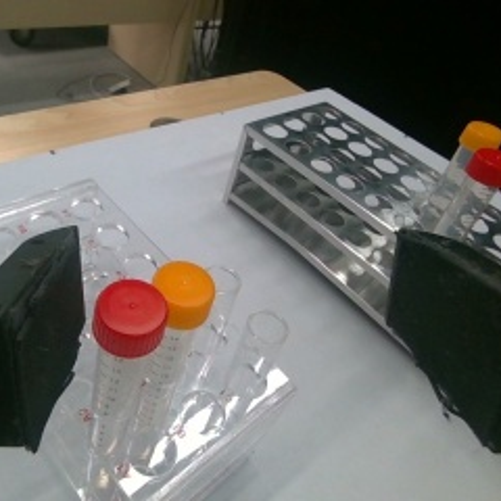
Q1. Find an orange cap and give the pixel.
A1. column 182, row 293

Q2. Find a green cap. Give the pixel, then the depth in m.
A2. No green cap in view, so I can't say.

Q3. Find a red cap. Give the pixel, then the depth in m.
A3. column 130, row 318, 0.124 meters

